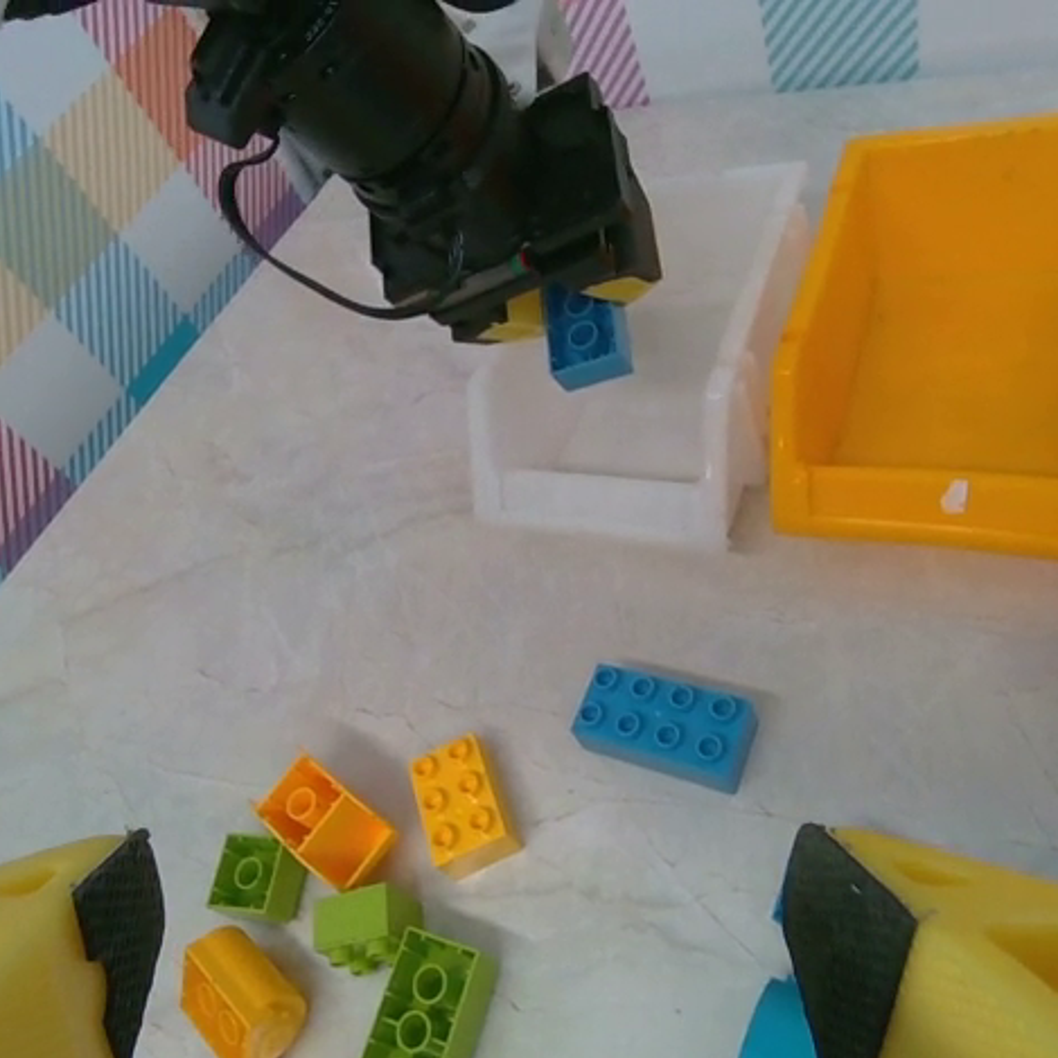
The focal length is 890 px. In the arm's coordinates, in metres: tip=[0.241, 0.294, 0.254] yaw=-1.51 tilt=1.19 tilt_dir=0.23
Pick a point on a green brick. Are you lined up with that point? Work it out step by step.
Green brick: pixel (438, 986)
Where the gripper would land if lowered vertically: below the picture
Offset right in the picture: about -0.111 m
Offset up in the picture: about 0.051 m
Picture right, in the arm's axes = (cos(yaw), sin(yaw)) = (cos(-1.51), sin(-1.51)) = (0.061, -0.998)
Picture up, in the arm's axes = (-sin(yaw), cos(yaw)) = (0.998, 0.061)
Move = offset right * picture right + offset up * picture up = -0.111 * (0.061, -0.998) + 0.051 * (0.998, 0.061) = (0.044, 0.114) m
Goal = tip + move = (0.241, 0.294) + (0.044, 0.114) = (0.285, 0.408) m
Distance to move = sqrt(0.044^2 + 0.114^2) = 0.122 m
Lined up (within 0.02 m)? 0.122 >= 0.02, so no
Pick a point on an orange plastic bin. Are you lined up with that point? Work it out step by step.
Orange plastic bin: pixel (975, 362)
Where the gripper would land if lowered vertically: below the picture
Offset right in the picture: about 0.148 m
Offset up in the picture: about 0.277 m
Picture right, in the arm's axes = (cos(yaw), sin(yaw)) = (cos(-1.51), sin(-1.51)) = (0.061, -0.998)
Picture up, in the arm's axes = (-sin(yaw), cos(yaw)) = (0.998, 0.061)
Move = offset right * picture right + offset up * picture up = 0.148 * (0.061, -0.998) + 0.277 * (0.998, 0.061) = (0.285, -0.131) m
Goal = tip + move = (0.241, 0.294) + (0.285, -0.131) = (0.526, 0.163) m
Distance to move = sqrt(0.285^2 + (-0.131)^2) = 0.314 m
Lined up (within 0.02 m)? 0.314 >= 0.02, so no
